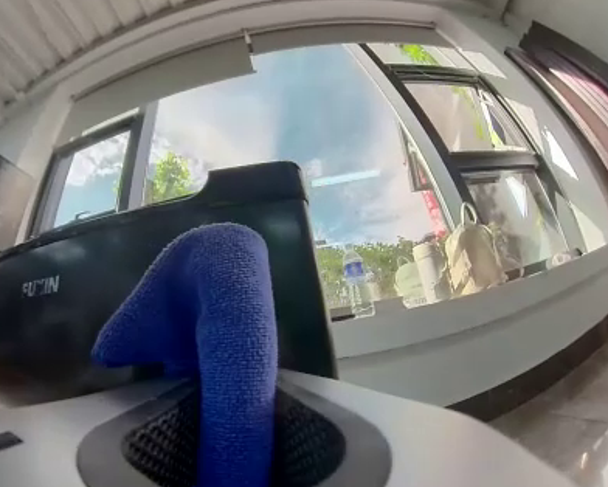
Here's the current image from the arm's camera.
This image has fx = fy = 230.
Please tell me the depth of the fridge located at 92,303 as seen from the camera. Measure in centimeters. 10.8 centimeters.
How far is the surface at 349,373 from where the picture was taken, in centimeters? It's 57.1 centimeters away.
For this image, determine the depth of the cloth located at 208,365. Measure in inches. It's roughly 2.7 inches from the lens.
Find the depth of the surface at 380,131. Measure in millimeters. The depth is 1368 millimeters.
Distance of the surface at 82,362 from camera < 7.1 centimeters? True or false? false
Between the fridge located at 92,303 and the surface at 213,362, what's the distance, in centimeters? They're about 11.3 centimeters apart.
